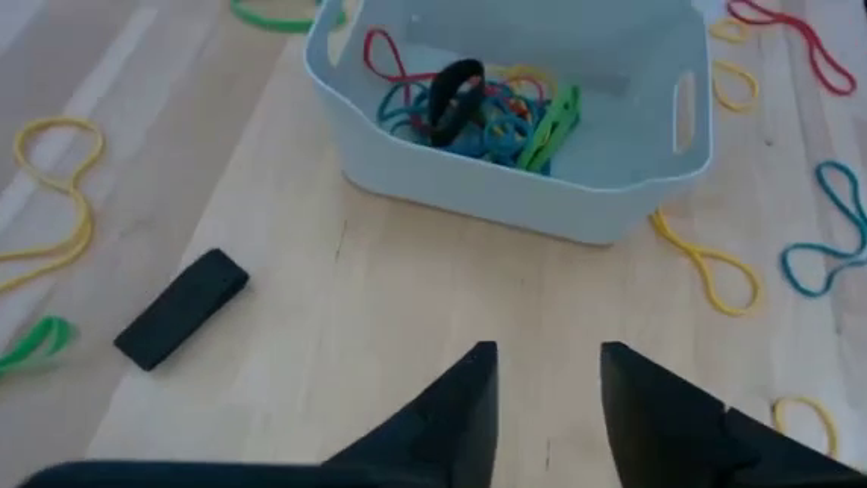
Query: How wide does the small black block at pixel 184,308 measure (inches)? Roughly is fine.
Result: Around 1 in
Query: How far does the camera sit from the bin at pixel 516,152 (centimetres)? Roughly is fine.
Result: Around 29 cm
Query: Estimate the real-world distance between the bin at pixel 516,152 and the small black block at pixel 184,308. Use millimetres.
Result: Around 191 mm
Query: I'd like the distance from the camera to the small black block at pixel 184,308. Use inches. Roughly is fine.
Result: Around 9 in
